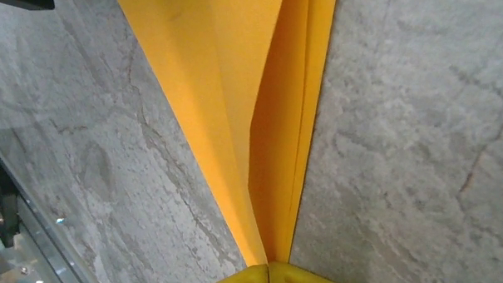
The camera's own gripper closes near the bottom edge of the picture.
Prompt: fingers to the paper located at (231, 31) how far
(Unit: inches)
Response: I'd put it at 2.7 inches.

